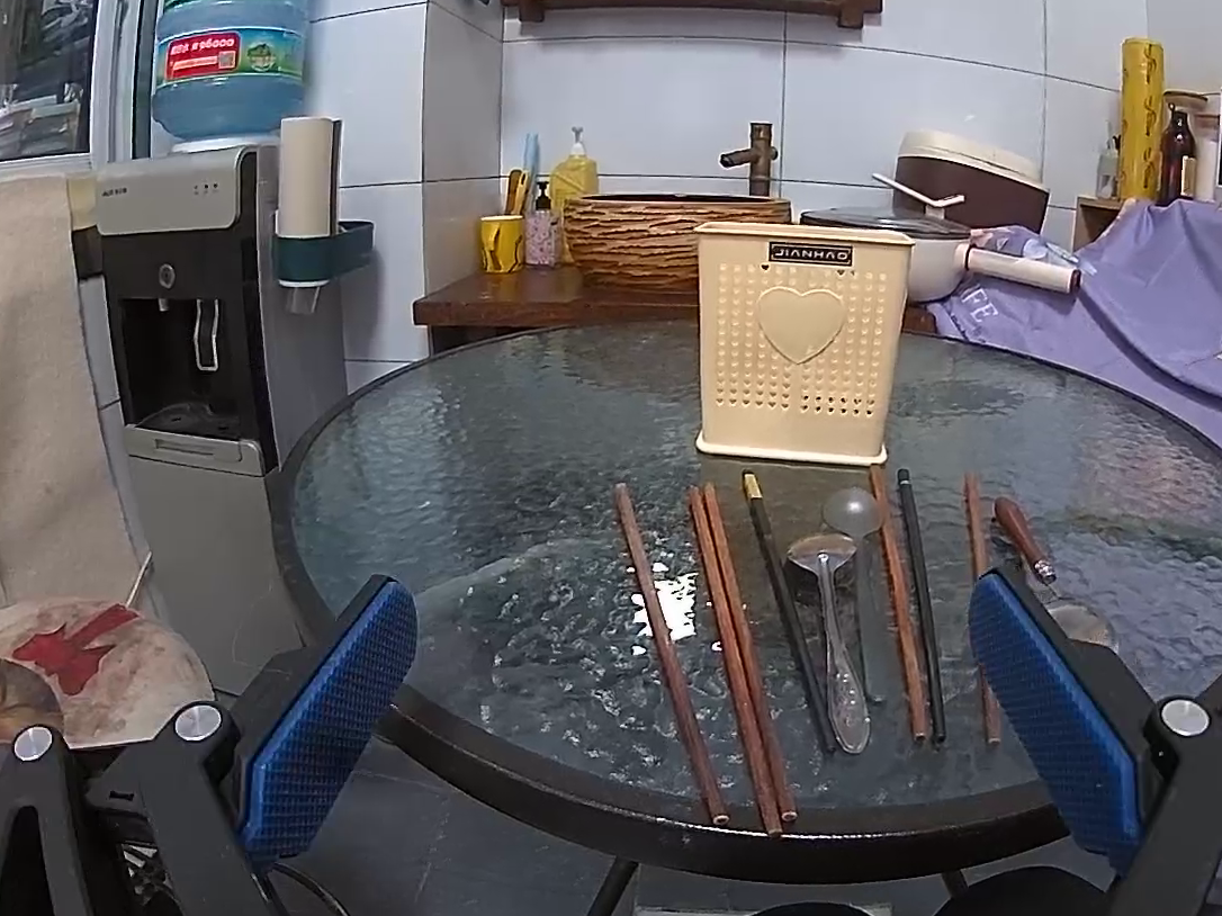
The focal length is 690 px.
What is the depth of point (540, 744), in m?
0.221
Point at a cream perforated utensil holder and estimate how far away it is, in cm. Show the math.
Position in the image: (798, 304)
Opposite edges: (789, 459), (804, 226)
Size in pixels = √((804 − 789)² + (459 − 226)²) = 233 px
Physical size ≈ 16.0 cm
Distance from the camera = focal length × physical size ÷ size in pixels = 690 × 16.0 ÷ 233 = 47.4 cm
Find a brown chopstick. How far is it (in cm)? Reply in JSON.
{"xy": [623, 502], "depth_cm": 40.6}
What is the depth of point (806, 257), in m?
0.430
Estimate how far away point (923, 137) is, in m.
1.187
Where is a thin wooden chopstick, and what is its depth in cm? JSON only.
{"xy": [717, 527], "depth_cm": 37.1}
